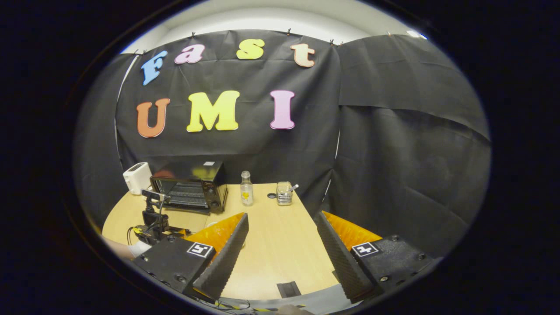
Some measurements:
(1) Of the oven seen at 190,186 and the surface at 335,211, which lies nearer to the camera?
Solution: the oven seen at 190,186
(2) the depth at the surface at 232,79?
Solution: 78.3 centimeters
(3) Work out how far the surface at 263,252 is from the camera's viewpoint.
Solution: 38.6 centimeters
